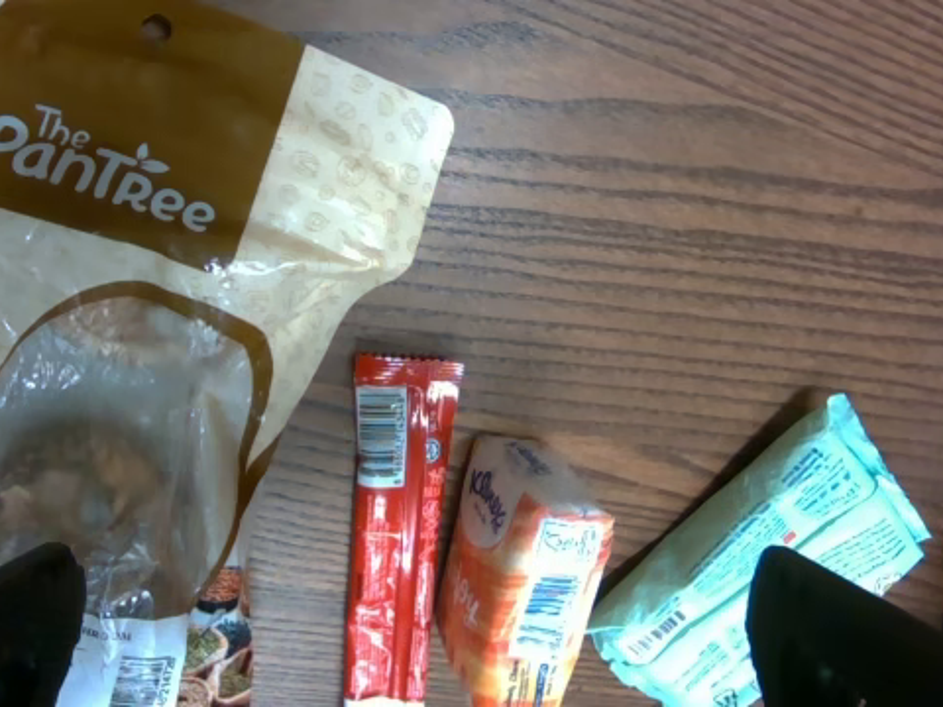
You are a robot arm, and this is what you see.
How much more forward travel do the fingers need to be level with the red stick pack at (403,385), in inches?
4.0 in
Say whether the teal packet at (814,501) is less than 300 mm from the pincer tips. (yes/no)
Yes
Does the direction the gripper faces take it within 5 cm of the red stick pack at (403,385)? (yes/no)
Yes
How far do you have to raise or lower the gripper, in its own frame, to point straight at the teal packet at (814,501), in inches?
Down 2.9 in
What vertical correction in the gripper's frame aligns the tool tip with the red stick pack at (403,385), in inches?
Down 0.9 in
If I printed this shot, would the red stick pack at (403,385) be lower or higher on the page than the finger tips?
Higher
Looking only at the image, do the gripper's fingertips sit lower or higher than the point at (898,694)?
Higher
